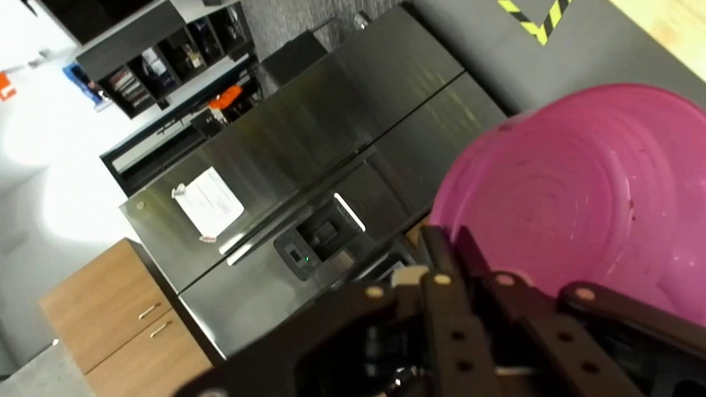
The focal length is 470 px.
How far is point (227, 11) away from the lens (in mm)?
5795

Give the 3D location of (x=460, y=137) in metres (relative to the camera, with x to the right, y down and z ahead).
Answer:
(0.525, -0.298, 2.316)

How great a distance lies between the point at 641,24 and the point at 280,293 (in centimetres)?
194.8

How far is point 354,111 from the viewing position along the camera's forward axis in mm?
2328

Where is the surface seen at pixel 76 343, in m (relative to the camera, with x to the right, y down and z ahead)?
(-1.319, 0.692, 2.276)

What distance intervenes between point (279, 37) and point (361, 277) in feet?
12.026

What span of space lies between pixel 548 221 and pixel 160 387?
2392 millimetres

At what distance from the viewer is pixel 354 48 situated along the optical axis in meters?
2.441

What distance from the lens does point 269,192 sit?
2210mm

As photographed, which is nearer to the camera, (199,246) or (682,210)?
(682,210)

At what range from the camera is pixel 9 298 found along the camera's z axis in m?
5.168

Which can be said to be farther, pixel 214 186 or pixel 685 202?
pixel 214 186

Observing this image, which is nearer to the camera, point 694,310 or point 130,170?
point 694,310

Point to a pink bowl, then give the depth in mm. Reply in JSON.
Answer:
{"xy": [567, 193], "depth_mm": 197}

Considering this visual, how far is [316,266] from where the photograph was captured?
7.167ft

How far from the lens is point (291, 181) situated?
2.223m

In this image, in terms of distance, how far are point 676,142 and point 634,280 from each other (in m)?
0.059

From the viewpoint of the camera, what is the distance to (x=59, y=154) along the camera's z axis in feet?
18.459
